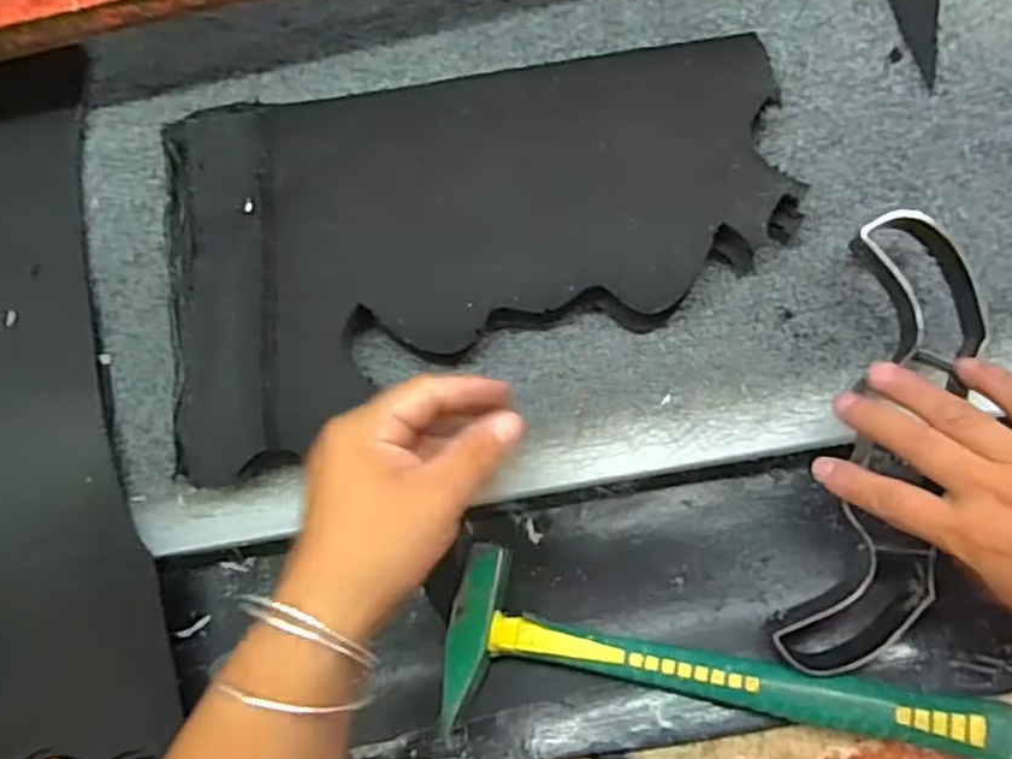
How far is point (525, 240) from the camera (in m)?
0.432
